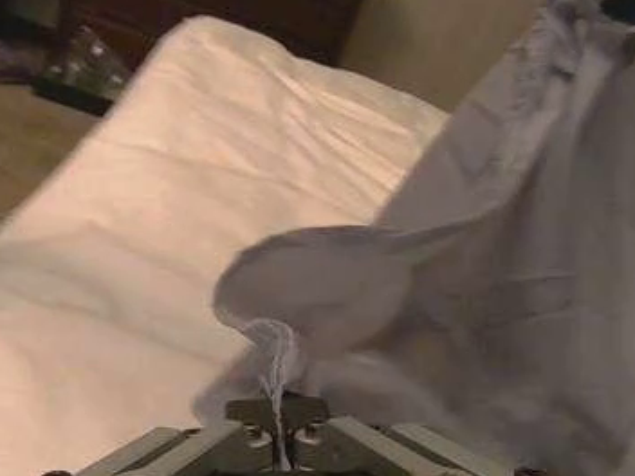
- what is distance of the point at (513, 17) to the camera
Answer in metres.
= 3.52
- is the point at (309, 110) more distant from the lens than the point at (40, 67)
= no
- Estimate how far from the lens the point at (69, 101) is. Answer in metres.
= 2.69
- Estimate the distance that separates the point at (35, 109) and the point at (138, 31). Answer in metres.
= 0.62
